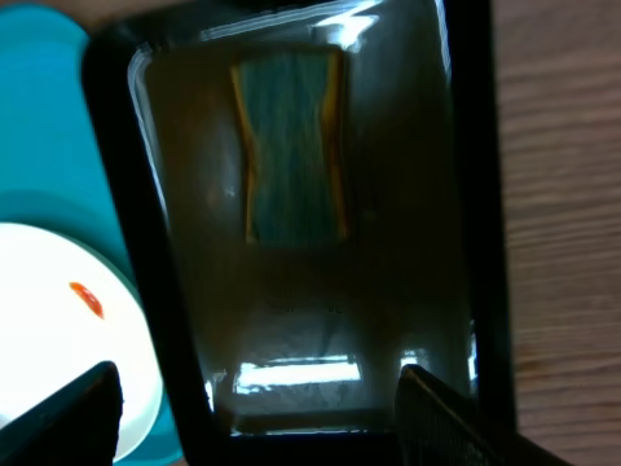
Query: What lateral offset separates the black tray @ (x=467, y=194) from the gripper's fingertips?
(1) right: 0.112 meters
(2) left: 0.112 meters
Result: 1
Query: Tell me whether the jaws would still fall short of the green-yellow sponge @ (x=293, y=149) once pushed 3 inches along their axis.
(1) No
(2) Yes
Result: 2
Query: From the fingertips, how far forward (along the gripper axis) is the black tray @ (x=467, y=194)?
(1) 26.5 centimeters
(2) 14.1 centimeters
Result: 2
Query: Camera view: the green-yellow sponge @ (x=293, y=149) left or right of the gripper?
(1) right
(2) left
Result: 1
